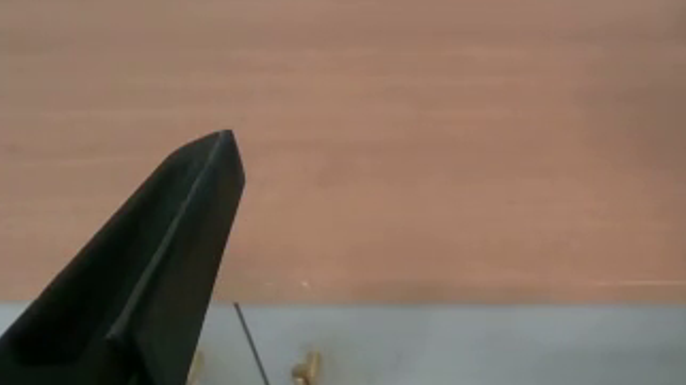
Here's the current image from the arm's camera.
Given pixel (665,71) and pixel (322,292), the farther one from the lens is pixel (665,71).
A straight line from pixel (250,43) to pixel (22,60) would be 186mm long.
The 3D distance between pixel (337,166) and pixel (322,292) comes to 104mm.
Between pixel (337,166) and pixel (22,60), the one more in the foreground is pixel (337,166).
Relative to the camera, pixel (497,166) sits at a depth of 443mm.
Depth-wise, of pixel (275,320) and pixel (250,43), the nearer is pixel (275,320).
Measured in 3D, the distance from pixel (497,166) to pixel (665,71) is 173mm.
